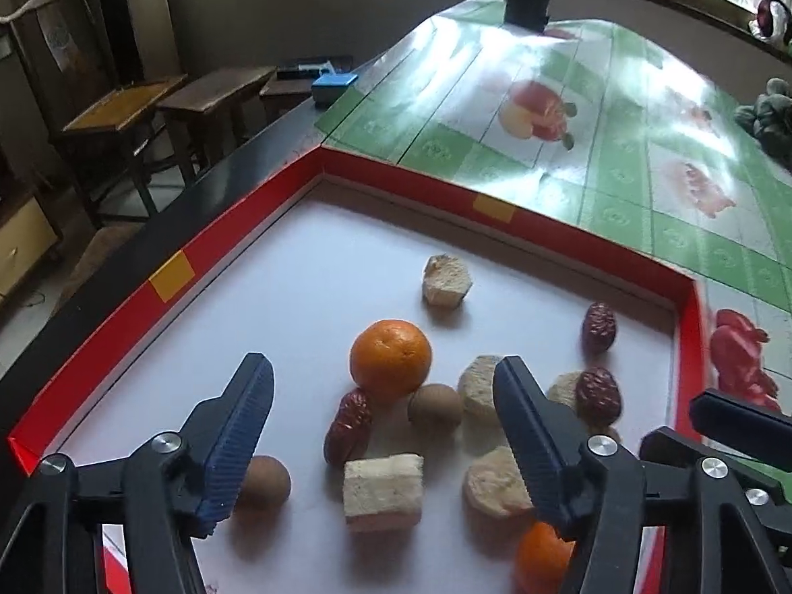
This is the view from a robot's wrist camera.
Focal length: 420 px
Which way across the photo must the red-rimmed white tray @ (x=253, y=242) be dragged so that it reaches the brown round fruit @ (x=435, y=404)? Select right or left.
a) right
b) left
a) right
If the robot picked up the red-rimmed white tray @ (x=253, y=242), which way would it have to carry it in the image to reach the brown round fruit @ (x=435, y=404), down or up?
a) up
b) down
b) down
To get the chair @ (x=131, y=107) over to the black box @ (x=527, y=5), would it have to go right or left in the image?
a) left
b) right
b) right
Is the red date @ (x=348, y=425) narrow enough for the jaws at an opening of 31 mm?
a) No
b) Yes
b) Yes
